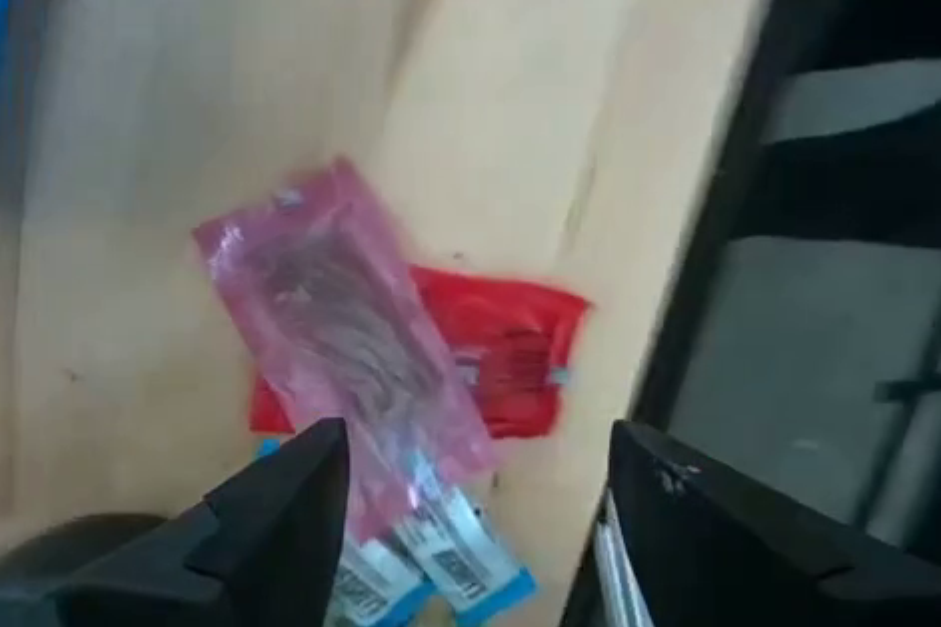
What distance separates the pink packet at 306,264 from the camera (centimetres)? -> Approx. 20.0 centimetres.
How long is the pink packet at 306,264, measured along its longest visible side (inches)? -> Approx. 4.4 inches.
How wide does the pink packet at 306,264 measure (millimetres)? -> Approx. 56 millimetres.
